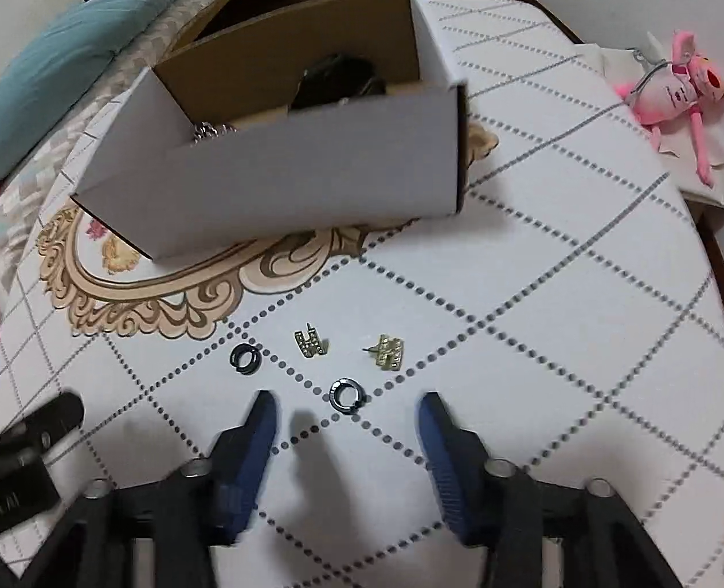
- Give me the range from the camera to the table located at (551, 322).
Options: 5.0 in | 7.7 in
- 5.0 in
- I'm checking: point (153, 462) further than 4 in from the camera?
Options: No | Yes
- Yes
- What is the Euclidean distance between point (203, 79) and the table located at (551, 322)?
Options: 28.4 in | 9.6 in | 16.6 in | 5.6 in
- 9.6 in
